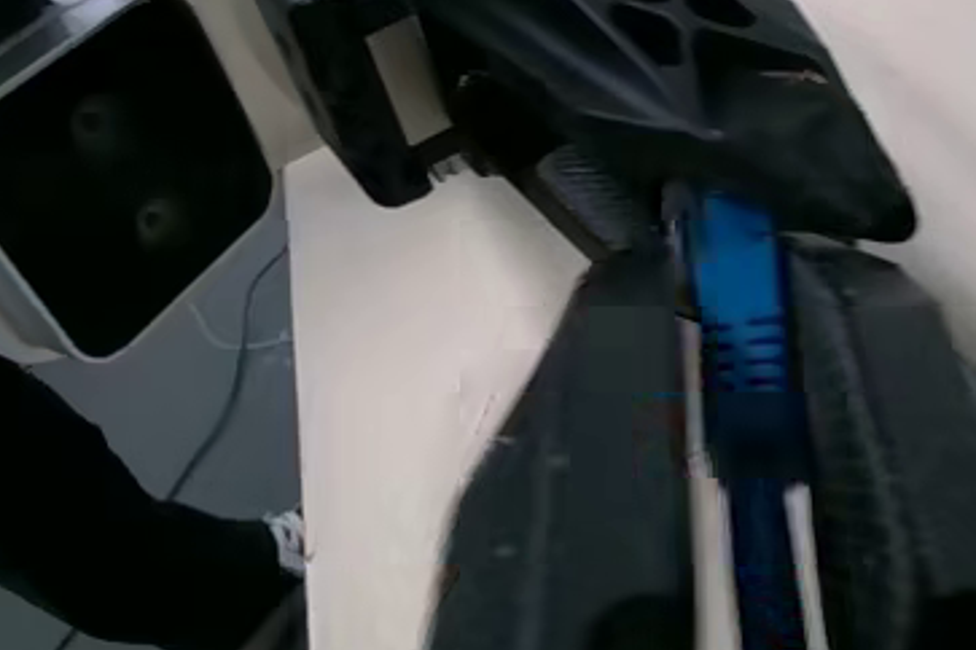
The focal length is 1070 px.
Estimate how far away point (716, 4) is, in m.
0.113
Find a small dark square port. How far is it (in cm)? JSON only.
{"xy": [114, 170], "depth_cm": 14.6}
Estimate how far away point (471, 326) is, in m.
0.242
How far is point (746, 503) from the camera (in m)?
0.086
